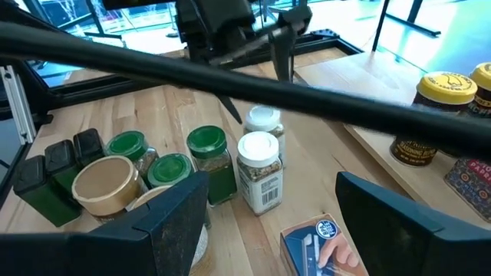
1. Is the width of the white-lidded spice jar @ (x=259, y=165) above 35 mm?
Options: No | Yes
Yes
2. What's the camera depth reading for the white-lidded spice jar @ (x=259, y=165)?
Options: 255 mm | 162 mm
255 mm
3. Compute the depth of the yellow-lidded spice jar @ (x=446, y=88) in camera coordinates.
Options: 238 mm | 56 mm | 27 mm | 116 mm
238 mm
